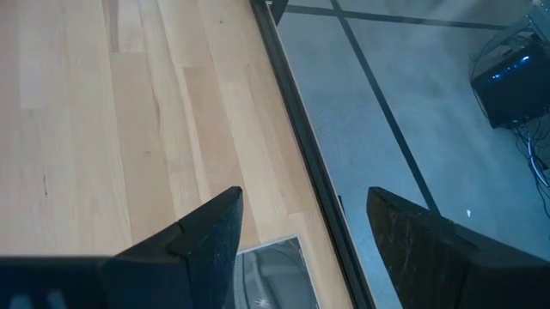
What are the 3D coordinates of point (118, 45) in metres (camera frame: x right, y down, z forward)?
(-0.218, -0.152, 0.382)

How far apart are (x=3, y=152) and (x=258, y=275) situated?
30.6cm

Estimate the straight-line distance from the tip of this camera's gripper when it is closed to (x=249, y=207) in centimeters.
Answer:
26.3

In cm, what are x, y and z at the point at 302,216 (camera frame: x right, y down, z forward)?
(3.6, 8.5, 38.6)

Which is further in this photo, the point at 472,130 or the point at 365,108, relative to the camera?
the point at 472,130

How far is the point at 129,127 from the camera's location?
0.347 metres

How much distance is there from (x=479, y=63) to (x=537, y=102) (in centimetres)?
71.3

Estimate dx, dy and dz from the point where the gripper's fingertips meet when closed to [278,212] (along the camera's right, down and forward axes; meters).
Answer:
(-0.008, 0.058, 0.267)

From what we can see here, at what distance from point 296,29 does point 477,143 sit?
1.649 metres

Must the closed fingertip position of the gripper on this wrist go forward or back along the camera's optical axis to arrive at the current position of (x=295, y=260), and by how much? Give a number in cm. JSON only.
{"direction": "forward", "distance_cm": 24.8}

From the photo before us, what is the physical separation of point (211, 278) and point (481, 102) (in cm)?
300.7

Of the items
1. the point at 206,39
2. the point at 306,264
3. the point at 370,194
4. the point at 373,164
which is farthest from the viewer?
the point at 373,164

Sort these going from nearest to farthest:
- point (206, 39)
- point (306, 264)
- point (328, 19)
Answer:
point (306, 264) < point (206, 39) < point (328, 19)

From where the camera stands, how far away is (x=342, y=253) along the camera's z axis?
37.7 cm

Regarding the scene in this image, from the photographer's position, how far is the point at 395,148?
70.78 inches

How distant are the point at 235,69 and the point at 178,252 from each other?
1.355ft

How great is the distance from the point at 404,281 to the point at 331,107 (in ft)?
5.582

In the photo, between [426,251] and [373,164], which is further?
[373,164]

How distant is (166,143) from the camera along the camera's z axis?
356 mm

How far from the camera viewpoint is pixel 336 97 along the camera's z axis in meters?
1.769

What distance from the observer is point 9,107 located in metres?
0.307

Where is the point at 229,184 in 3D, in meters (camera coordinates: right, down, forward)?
(-0.060, 0.039, 0.366)

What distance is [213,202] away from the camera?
89 millimetres

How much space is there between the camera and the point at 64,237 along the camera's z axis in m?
0.282

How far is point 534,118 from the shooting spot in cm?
220.9

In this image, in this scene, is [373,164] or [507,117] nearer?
[373,164]

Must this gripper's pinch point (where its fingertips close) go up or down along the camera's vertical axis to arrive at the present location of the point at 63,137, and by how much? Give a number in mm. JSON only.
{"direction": "up", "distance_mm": 39}
